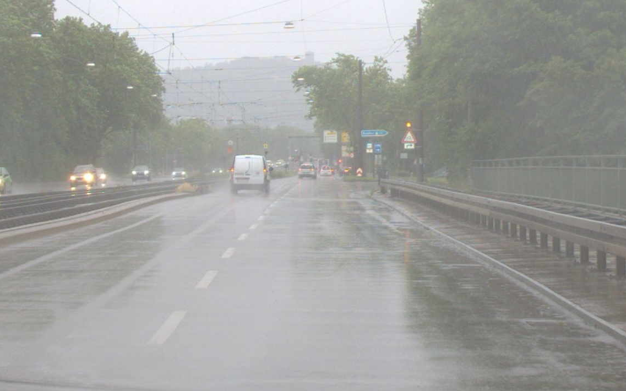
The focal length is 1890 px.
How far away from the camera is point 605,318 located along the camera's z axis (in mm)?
16794

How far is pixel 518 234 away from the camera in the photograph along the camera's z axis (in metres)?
32.2

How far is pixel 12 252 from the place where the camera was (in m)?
27.8

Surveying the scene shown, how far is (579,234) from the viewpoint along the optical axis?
22.5 metres

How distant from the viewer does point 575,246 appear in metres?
25.4

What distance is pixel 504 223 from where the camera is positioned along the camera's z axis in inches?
1427

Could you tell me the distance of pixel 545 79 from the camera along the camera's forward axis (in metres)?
74.5

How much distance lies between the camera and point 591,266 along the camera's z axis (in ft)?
76.1

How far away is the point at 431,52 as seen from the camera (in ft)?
261

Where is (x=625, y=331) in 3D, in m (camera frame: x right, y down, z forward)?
(2.51, 1.09, 15.12)
